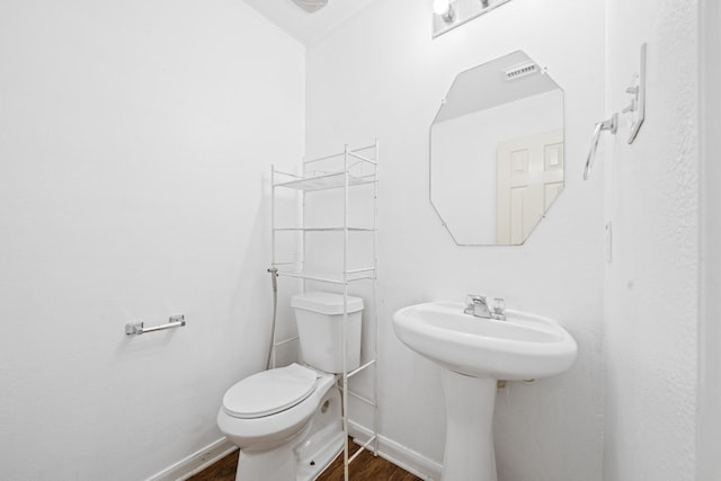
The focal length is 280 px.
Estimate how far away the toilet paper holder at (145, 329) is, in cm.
118.4
